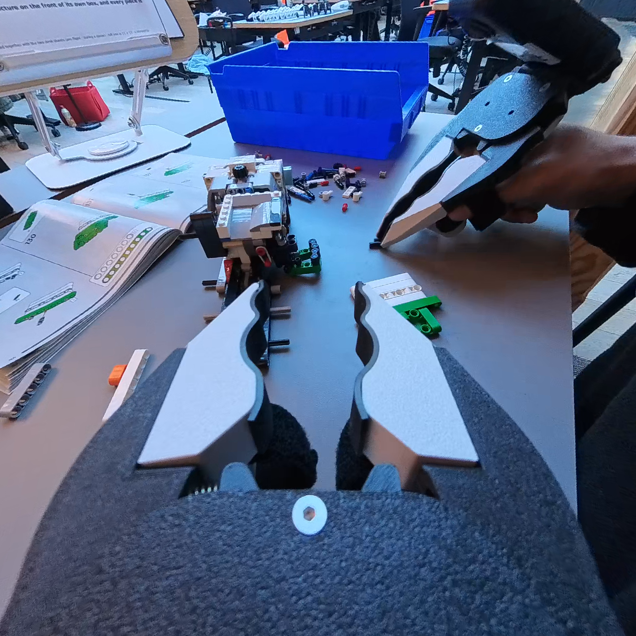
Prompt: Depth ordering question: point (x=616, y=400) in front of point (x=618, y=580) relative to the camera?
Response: no

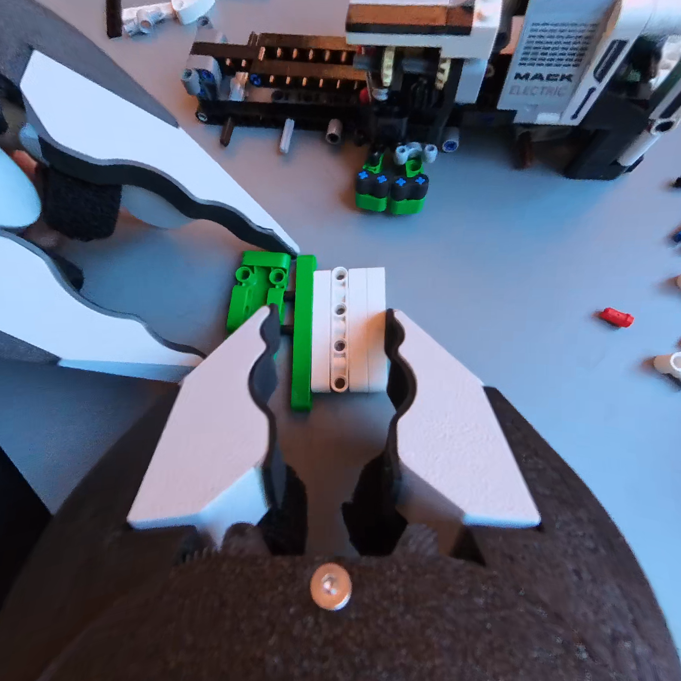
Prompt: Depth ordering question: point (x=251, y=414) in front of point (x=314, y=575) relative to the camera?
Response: no

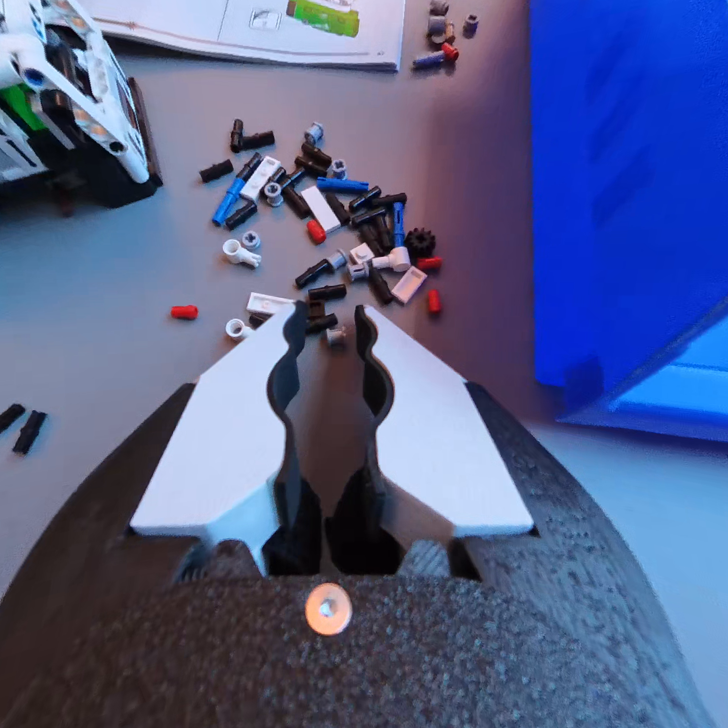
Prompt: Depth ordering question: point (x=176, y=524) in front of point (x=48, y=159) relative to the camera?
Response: yes

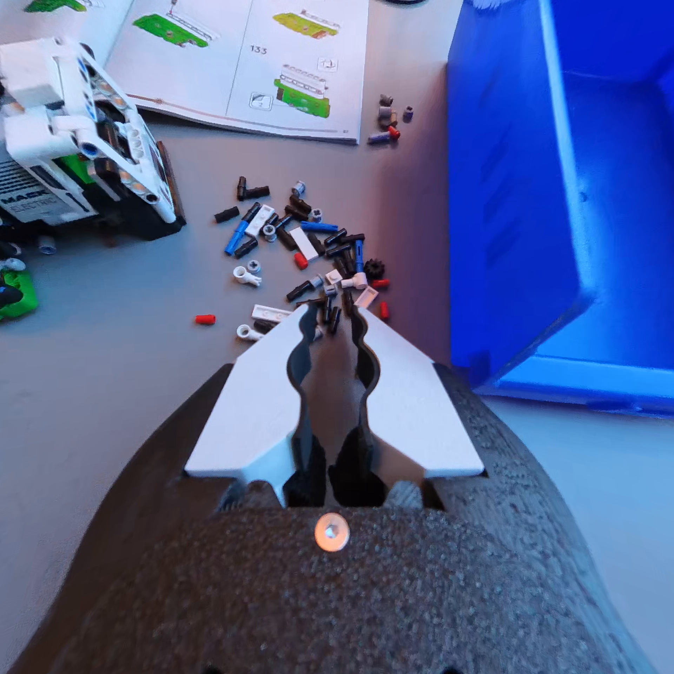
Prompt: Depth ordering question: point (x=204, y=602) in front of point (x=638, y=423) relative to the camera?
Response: yes

